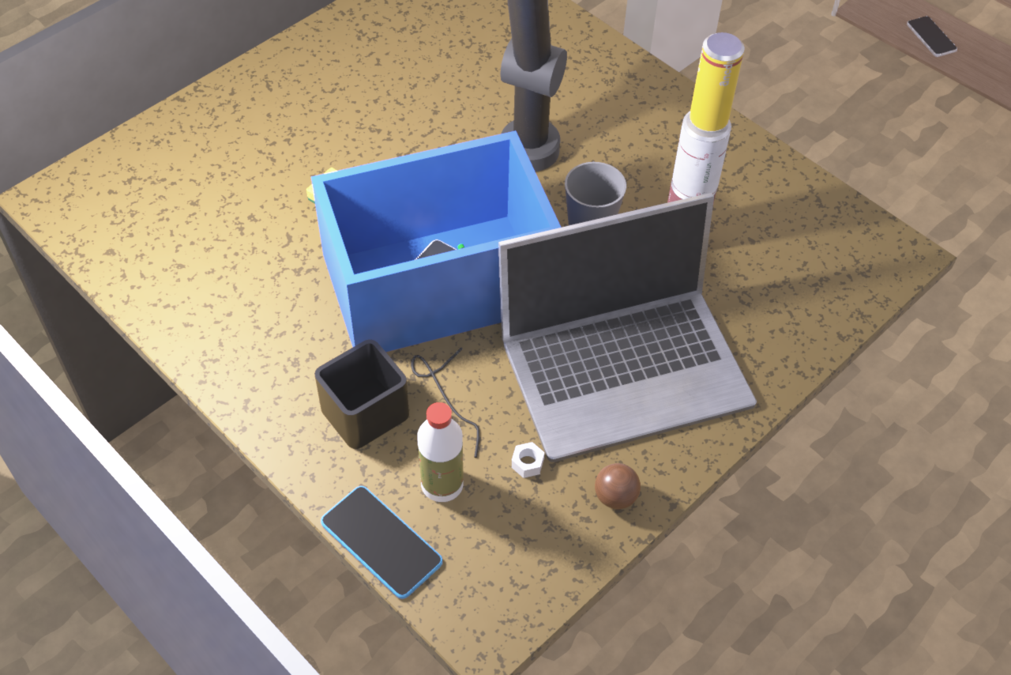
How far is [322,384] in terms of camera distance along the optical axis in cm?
164.9

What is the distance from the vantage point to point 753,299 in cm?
185.3

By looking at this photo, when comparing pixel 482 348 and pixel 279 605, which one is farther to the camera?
pixel 279 605

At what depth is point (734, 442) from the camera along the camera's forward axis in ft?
5.604

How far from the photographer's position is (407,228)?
1.879 meters

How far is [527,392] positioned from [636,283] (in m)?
0.222

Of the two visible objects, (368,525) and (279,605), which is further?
(279,605)

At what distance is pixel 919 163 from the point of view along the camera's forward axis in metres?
3.034

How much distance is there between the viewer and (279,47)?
215.3cm

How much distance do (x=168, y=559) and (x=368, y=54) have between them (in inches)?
40.43

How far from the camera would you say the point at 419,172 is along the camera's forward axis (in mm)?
1793

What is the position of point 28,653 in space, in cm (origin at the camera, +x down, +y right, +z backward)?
(57.0, -86.2, -227.7)

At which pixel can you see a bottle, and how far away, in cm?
(441, 454), 154.9 cm

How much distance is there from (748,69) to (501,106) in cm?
133.1

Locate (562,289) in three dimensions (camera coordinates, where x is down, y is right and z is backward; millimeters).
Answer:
(-66, 79, -1745)

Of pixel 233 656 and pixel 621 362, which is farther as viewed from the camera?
pixel 621 362

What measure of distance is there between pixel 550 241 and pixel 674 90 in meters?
0.567

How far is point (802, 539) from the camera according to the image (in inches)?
96.01
